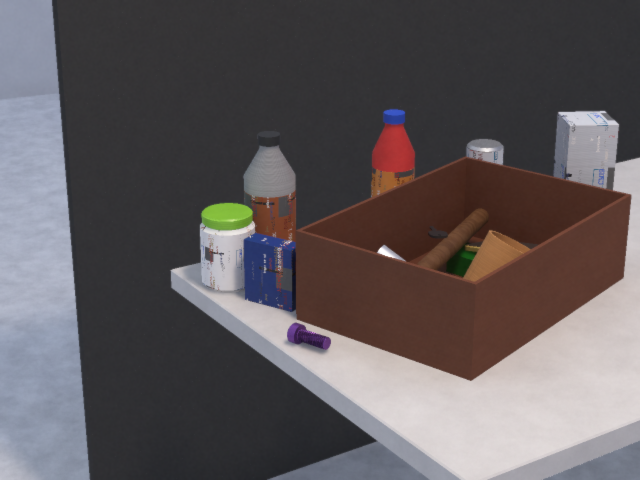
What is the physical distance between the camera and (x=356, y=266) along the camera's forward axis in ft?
4.892

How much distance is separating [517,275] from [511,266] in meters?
0.022

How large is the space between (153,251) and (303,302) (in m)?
0.583

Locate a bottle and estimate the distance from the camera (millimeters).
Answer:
(271,189), 1663 millimeters

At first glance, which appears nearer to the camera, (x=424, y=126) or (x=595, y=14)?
(x=424, y=126)

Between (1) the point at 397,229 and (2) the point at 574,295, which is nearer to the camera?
(2) the point at 574,295

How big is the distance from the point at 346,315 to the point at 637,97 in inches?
52.03

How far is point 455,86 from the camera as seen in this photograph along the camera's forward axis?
2336 mm

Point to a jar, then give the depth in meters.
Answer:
[224, 245], 1.627 meters

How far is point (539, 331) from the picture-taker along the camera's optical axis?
5.048 ft

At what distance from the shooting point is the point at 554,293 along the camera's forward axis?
1.547 m

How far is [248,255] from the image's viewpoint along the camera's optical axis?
160.9 centimetres

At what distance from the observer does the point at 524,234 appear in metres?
1.780

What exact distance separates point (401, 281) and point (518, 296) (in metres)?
0.141

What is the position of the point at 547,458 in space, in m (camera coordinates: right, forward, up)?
(0.233, 1.285, -0.223)

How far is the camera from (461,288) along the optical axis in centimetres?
140.0

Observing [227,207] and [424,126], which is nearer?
[227,207]

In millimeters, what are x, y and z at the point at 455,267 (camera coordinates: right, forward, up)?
(184, 1703, -37)

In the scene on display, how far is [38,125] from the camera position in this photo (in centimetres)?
457.5
